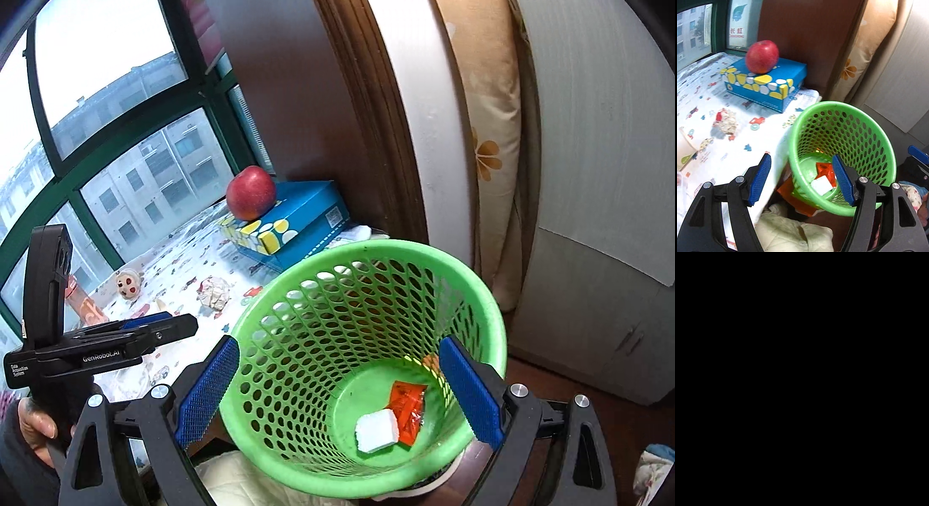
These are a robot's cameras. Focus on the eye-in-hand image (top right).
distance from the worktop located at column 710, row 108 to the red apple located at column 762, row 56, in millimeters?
The actual distance between the worktop located at column 710, row 108 and the red apple located at column 762, row 56 is close to 221 mm.
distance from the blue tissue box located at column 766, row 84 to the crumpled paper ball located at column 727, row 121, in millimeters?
The actual distance between the blue tissue box located at column 766, row 84 and the crumpled paper ball located at column 727, row 121 is close to 121 mm.
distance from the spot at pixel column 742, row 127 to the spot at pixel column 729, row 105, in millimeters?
The actual distance between the spot at pixel column 742, row 127 and the spot at pixel column 729, row 105 is close to 101 mm.
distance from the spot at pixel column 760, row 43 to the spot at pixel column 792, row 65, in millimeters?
The actual distance between the spot at pixel column 760, row 43 and the spot at pixel column 792, row 65 is close to 118 mm.
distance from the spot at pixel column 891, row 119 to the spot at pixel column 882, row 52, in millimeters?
The actual distance between the spot at pixel column 891, row 119 and the spot at pixel column 882, row 52 is close to 389 mm.
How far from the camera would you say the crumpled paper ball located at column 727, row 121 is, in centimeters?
The estimated depth of the crumpled paper ball located at column 727, row 121 from the camera is 22.5 cm.
